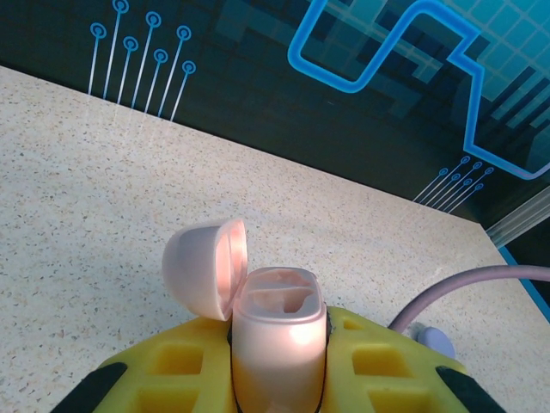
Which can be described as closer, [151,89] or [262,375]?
[262,375]

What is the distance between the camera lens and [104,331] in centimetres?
26.6

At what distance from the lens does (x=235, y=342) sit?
0.243 ft

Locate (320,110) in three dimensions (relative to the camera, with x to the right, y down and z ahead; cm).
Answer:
(7.1, -14.7, 51.5)

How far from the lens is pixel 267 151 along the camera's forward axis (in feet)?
1.835

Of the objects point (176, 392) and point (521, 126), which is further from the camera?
point (521, 126)

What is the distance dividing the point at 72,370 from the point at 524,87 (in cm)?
69.3

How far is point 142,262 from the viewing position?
1.052ft

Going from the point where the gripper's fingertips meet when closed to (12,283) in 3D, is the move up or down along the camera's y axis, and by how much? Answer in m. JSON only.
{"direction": "down", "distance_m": 0.026}

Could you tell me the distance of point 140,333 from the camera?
0.278 metres

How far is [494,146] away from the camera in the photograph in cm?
61.5

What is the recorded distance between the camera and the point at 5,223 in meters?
0.285

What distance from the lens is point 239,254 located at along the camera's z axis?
0.305 feet

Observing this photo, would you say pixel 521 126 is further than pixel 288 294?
Yes

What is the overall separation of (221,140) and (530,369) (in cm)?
58.3

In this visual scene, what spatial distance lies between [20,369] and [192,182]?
0.834 feet

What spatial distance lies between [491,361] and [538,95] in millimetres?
428

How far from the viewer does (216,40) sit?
0.423 m

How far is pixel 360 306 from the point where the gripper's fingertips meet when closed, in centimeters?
35.7

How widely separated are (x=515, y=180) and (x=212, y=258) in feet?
2.637

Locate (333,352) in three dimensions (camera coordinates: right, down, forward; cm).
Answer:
(1.2, 3.1, 7.0)

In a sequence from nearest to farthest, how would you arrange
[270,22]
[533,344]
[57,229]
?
1. [57,229]
2. [270,22]
3. [533,344]

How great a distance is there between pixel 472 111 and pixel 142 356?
2.064 ft

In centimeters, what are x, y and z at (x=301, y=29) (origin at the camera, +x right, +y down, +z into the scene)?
(3.4, -22.6, 42.7)

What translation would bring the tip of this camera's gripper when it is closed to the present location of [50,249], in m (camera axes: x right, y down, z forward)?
(-0.197, 0.003, 0.196)

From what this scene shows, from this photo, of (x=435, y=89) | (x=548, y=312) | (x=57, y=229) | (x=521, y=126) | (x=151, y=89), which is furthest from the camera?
(x=548, y=312)

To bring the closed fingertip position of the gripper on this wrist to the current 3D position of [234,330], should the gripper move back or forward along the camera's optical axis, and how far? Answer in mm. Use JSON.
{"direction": "back", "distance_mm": 18}
